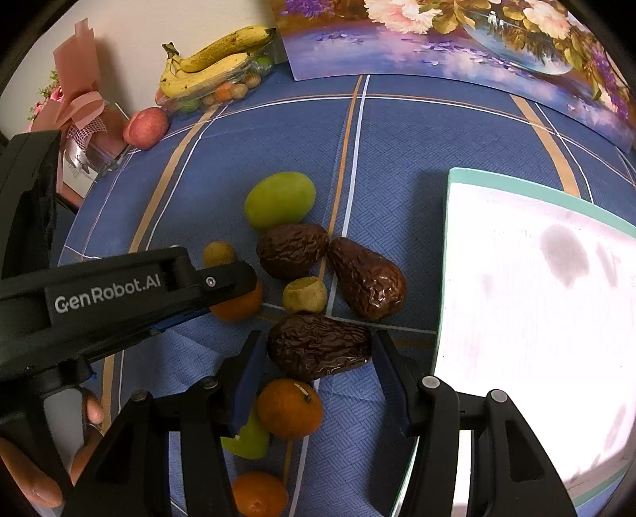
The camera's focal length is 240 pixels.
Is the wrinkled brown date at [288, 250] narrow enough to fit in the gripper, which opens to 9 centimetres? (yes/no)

Yes

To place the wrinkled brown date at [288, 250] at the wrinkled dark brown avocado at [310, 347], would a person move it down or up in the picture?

down

